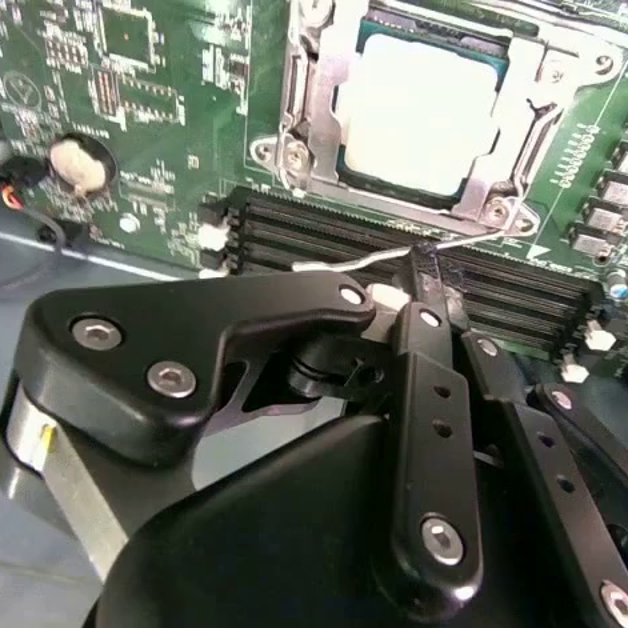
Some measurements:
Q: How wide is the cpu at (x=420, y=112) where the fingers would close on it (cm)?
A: 4.6 centimetres
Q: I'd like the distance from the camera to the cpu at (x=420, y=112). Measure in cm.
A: 15.7 centimetres
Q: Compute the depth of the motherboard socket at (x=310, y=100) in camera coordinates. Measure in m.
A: 0.161 metres
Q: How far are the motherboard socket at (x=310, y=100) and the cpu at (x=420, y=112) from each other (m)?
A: 0.034 metres
